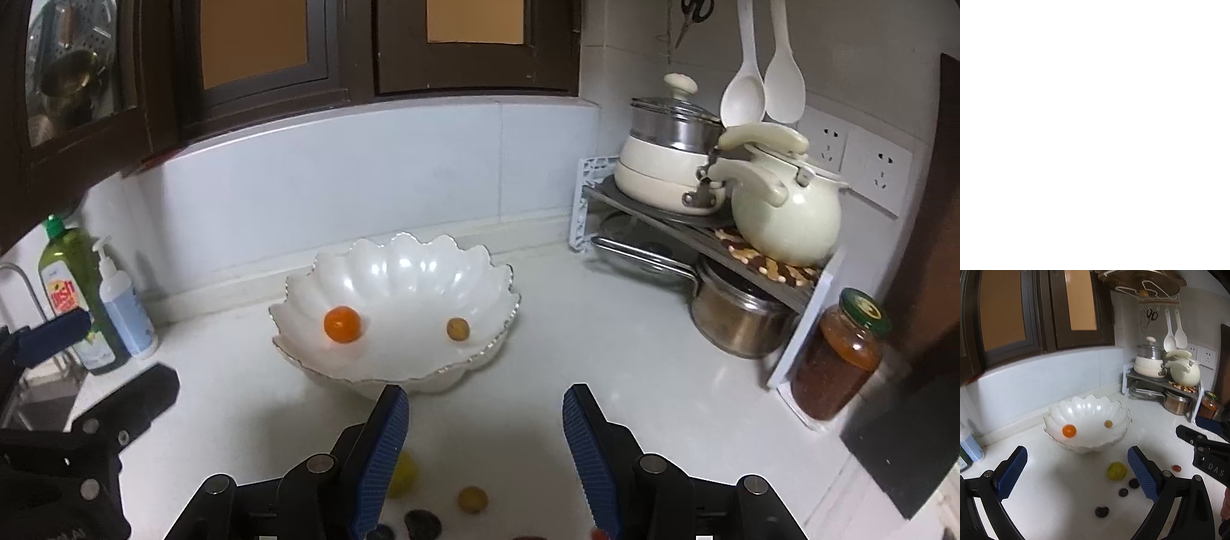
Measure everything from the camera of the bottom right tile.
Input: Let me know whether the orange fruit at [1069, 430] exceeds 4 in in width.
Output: no
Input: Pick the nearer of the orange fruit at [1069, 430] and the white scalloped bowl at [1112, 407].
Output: orange fruit
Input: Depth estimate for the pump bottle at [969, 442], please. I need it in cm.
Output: 28.4
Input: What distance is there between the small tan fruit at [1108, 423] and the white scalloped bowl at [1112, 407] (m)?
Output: 0.076
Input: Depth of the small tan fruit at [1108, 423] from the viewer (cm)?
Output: 42.1
